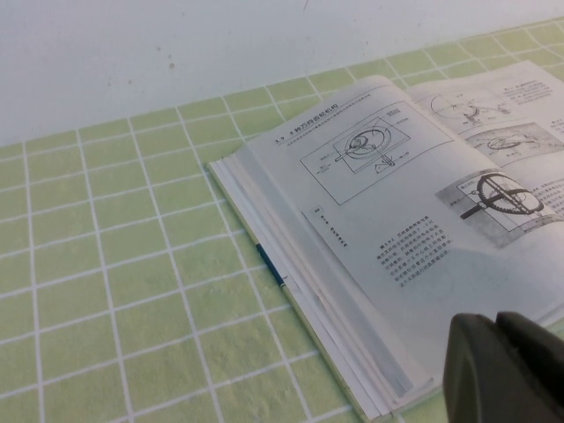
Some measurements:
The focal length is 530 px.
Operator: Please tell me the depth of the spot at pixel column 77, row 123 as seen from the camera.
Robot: 503 mm
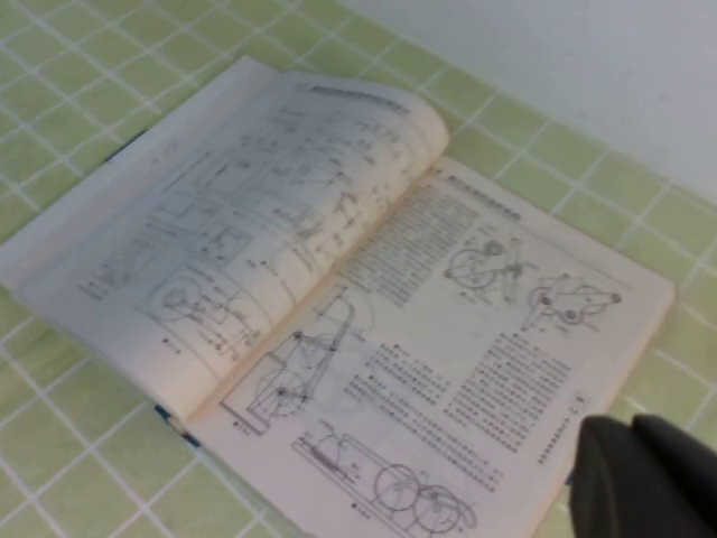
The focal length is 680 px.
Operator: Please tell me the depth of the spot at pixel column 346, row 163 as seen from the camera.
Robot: 436 mm
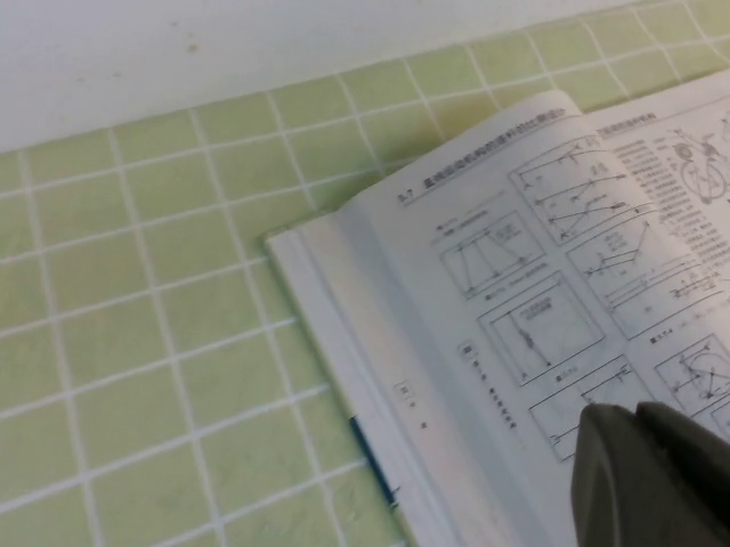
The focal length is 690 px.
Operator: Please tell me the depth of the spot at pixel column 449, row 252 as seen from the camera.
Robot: 385 mm
